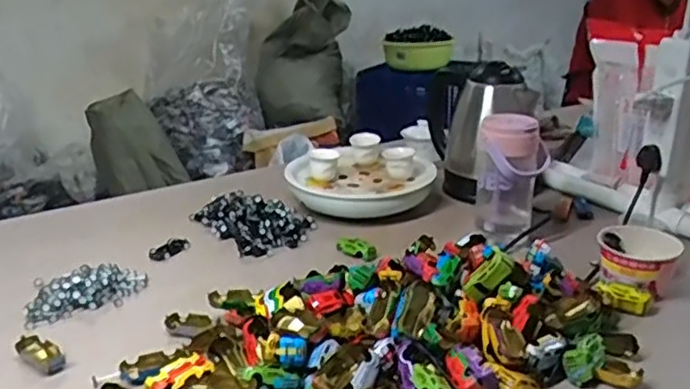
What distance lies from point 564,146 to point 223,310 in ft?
2.480

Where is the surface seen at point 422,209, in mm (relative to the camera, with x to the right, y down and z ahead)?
(133, 26, 1140)

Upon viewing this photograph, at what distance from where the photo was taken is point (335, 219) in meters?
1.066

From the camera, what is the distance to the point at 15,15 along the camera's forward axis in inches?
93.94

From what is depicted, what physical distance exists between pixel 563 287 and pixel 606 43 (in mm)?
450

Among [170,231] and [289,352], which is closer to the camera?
[289,352]

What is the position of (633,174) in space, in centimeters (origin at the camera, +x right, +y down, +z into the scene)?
(45.1, -3.2, 104.4)

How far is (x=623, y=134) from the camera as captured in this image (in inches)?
41.41

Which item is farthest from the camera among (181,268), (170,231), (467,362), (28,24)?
(28,24)

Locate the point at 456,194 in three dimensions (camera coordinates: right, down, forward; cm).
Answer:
(19.2, -0.1, 114.9)

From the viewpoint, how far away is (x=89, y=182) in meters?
2.280

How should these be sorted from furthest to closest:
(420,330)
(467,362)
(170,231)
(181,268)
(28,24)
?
(28,24) > (170,231) > (181,268) > (420,330) > (467,362)

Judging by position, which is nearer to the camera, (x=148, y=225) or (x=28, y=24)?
(x=148, y=225)

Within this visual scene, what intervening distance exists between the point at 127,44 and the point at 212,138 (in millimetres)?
479

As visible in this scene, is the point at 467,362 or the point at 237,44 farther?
the point at 237,44

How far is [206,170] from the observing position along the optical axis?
251.1 cm

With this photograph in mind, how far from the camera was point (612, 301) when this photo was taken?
0.796m

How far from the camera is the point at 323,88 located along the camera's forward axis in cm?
263.4

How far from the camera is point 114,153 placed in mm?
2089

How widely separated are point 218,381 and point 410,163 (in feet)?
1.876

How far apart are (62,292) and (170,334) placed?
6.67 inches

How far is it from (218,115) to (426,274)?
6.180 feet

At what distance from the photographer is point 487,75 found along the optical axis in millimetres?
1094
